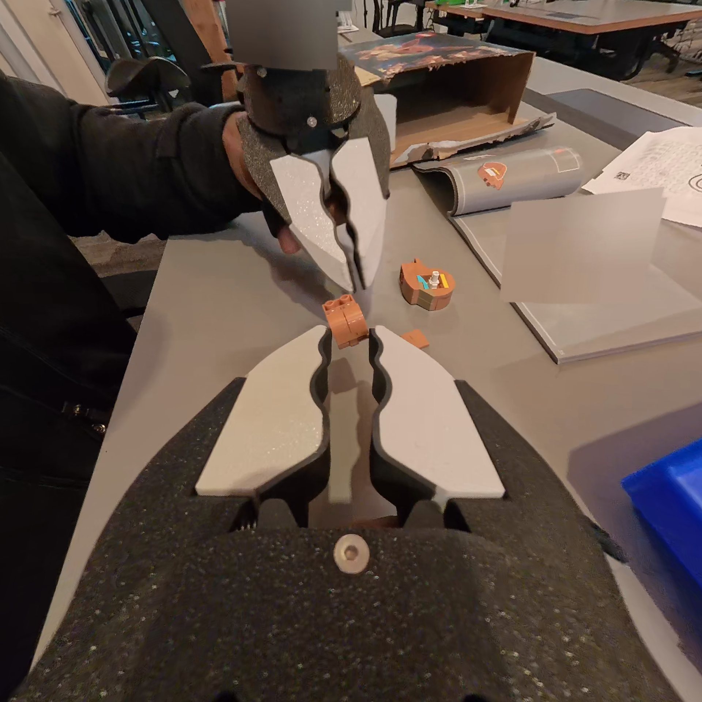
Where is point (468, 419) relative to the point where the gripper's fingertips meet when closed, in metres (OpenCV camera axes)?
(0.033, 0.029, -0.063)

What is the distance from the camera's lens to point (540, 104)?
49.5 cm

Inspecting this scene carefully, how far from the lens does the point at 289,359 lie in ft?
0.34

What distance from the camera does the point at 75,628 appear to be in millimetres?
44

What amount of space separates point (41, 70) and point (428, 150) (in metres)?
3.60

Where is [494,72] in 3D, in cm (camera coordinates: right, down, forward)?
(22.4, -43.6, 46.1)

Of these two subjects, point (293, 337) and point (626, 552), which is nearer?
point (626, 552)

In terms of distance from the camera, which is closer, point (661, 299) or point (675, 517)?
point (675, 517)

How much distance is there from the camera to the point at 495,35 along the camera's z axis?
7.528 ft

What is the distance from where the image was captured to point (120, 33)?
3.924 ft

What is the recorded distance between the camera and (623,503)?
5.81 inches

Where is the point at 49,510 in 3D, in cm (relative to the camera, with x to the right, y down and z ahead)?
(-15.8, 8.3, 15.4)

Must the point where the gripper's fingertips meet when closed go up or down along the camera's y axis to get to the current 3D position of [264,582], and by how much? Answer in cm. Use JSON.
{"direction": "down", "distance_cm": 4.6}

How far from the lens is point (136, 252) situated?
70.31 inches

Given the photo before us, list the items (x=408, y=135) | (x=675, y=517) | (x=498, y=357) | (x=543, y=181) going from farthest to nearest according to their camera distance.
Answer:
(x=408, y=135) → (x=543, y=181) → (x=498, y=357) → (x=675, y=517)

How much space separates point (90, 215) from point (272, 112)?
26.9 centimetres

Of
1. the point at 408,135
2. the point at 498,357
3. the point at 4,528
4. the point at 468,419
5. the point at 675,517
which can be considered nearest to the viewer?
the point at 468,419

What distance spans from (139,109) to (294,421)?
65.9 centimetres

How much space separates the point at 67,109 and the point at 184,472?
0.41 metres

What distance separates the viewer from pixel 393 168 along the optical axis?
15.48 inches

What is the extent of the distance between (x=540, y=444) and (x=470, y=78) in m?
0.64

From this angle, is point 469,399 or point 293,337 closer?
point 469,399

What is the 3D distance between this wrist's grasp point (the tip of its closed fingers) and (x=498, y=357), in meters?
0.12

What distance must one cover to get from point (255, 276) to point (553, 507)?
0.27 meters

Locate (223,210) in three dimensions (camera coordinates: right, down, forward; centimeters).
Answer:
(-13.0, -14.4, 30.1)

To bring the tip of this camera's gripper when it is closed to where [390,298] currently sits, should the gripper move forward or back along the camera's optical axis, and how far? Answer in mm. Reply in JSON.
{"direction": "forward", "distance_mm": 104}

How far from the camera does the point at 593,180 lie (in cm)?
32.6
